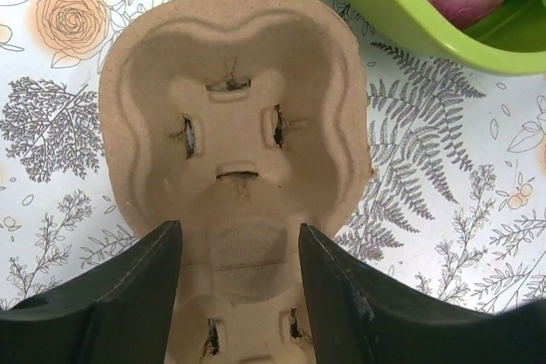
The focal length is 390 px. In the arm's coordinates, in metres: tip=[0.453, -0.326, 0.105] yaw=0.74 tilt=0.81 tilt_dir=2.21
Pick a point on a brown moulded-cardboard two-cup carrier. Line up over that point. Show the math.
Brown moulded-cardboard two-cup carrier: pixel (234, 94)
Where the gripper would land: (235, 224)
Error right in the picture ≈ 0.002 m
Error up in the picture ≈ 0.059 m
Picture right, in the arm's axes = (cos(yaw), sin(yaw)) = (cos(0.74), sin(0.74)) = (0.738, 0.674)
Picture up, in the arm's axes = (-sin(yaw), cos(yaw)) = (-0.674, 0.738)
Move = error right × picture right + error up × picture up = 0.002 × (0.738, 0.674) + 0.059 × (-0.674, 0.738) = (-0.038, 0.045) m
Goal = tip + move = (0.453, -0.326) + (-0.038, 0.045) = (0.415, -0.281) m
Length of the move = √((-0.038)² + 0.045²) = 0.059 m
Lined up to begin with (within 0.02 m)? 0.059 ≥ 0.02, so no
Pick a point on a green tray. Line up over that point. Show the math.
Green tray: pixel (522, 39)
Where the gripper would land: (235, 224)
Error right in the picture ≈ 0.136 m
Error up in the picture ≈ 0.084 m
Picture right, in the arm's axes = (cos(yaw), sin(yaw)) = (cos(0.74), sin(0.74)) = (0.738, 0.674)
Picture up, in the arm's axes = (-sin(yaw), cos(yaw)) = (-0.674, 0.738)
Move = error right × picture right + error up × picture up = 0.136 × (0.738, 0.674) + 0.084 × (-0.674, 0.738) = (0.044, 0.154) m
Goal = tip + move = (0.453, -0.326) + (0.044, 0.154) = (0.497, -0.172) m
Length of the move = √(0.044² + 0.154²) = 0.160 m
Lined up to begin with (within 0.02 m)? 0.160 ≥ 0.02, so no
